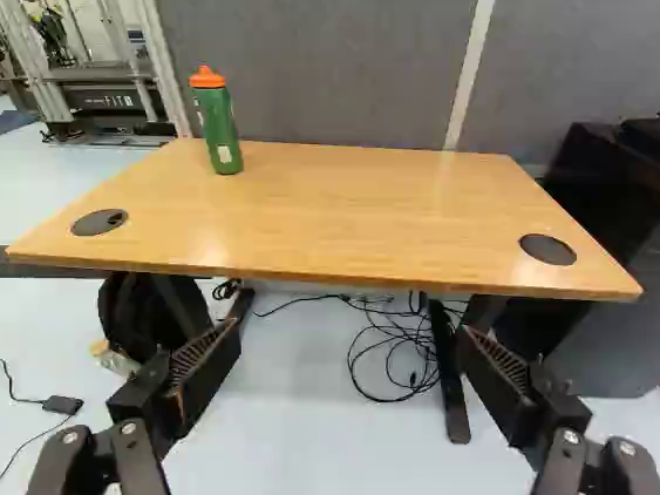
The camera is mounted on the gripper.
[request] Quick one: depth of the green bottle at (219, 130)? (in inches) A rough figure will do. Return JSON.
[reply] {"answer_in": 26}
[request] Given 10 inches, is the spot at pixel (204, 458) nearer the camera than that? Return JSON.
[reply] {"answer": false}
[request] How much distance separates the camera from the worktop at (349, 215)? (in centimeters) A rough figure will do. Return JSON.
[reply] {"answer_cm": 58}
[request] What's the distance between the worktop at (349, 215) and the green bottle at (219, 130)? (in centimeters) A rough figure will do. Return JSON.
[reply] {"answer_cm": 36}
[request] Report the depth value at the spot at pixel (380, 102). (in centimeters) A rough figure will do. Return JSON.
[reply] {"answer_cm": 86}
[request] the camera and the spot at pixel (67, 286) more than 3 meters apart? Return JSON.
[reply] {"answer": false}
